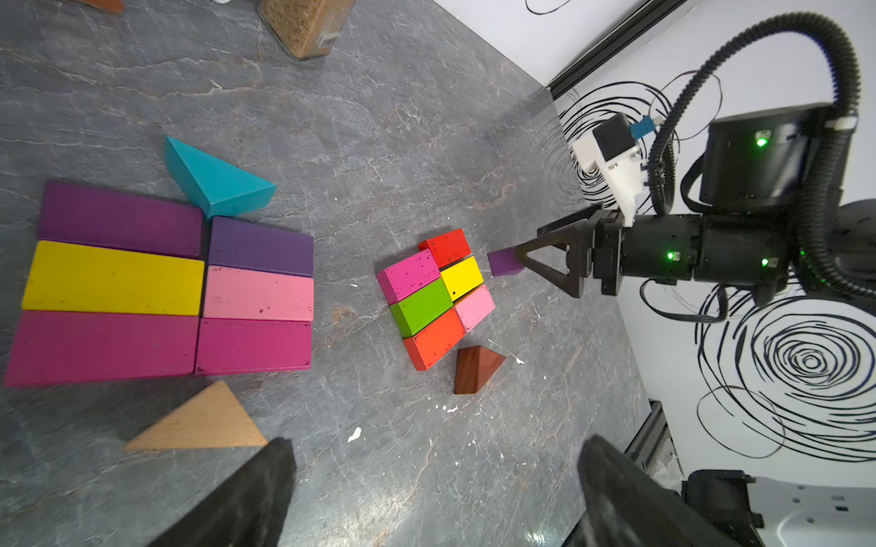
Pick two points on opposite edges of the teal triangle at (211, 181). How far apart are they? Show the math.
Physical span ≈ 2.8 cm
Edges: (200, 207), (221, 160)
Apparent span = √((221 - 200)² + (207 - 160)²) = 51 px
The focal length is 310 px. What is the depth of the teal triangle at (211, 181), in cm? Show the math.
Depth = focal length · physical span / apparent span = 310 · 2.8 / 51 = 17.0 cm
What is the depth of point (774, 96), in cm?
52.5
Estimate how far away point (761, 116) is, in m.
0.203
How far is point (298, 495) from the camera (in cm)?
18.7
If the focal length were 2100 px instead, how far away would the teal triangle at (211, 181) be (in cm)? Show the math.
Depth = focal length · physical span / apparent span = 2100 · 2.8 / 51 = 115.3 cm
